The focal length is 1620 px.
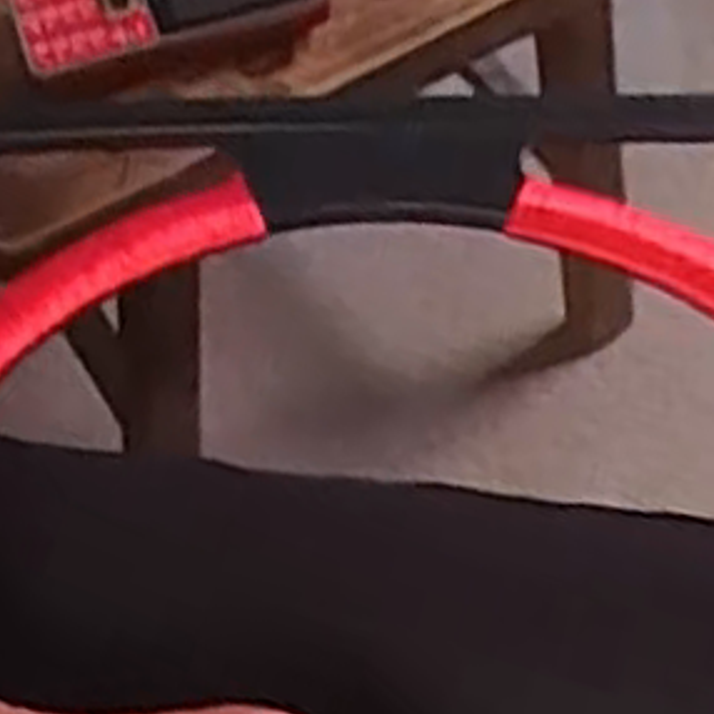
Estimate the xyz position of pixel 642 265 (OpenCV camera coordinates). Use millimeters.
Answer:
(73, -23, 422)

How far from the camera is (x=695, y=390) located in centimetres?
99.0

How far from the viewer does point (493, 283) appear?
1.00 meters

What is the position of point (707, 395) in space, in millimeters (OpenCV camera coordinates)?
(210, 24, 987)

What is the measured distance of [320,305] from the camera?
3.385 feet

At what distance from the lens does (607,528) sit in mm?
400

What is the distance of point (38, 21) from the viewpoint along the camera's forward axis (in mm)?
682

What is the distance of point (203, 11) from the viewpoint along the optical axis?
679 mm

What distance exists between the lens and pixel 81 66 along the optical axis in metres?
0.67

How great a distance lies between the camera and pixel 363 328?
103.3cm

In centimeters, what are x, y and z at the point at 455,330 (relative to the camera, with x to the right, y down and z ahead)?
(6.1, -1.6, 102.0)

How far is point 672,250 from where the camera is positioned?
0.42 m
